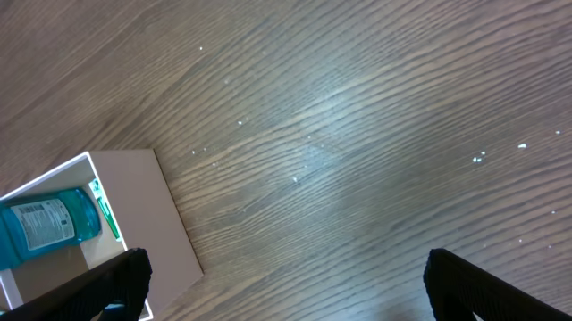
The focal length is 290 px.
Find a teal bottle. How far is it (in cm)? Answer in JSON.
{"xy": [48, 221], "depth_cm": 36.0}
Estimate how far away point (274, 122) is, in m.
0.354
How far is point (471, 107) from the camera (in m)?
0.300
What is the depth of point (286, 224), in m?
0.357
